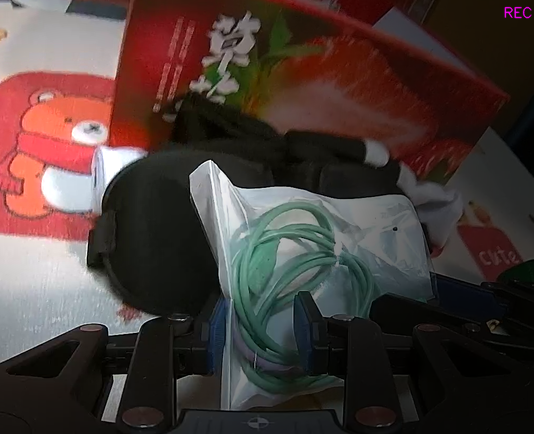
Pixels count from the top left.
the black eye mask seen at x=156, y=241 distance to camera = 18 centimeters
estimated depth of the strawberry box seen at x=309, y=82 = 24 centimeters
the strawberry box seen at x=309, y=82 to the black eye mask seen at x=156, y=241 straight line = 14 centimeters
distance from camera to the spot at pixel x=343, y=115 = 26 centimeters
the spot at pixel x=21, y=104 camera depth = 24 centimeters
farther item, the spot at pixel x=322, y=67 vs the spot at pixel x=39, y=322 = the spot at pixel x=322, y=67
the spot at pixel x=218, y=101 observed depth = 24 centimeters
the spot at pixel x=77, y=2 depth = 41 centimeters
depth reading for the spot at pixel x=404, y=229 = 20 centimeters
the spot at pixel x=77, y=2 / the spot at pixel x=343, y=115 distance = 38 centimeters
